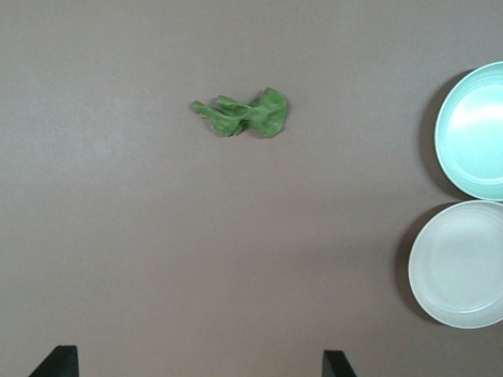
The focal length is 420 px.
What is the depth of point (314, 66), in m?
0.60
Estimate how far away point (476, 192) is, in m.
0.61
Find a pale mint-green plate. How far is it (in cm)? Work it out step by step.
Location: (500, 127)
Endpoints: (500, 62), (500, 199)
Size in pixels = 199 - 62 = 137 px
True size: about 19.6 cm
Distance from the camera = focal length * true size / size in pixels = 420 * 19.6 / 137 = 60.1 cm
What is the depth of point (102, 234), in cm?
63.3
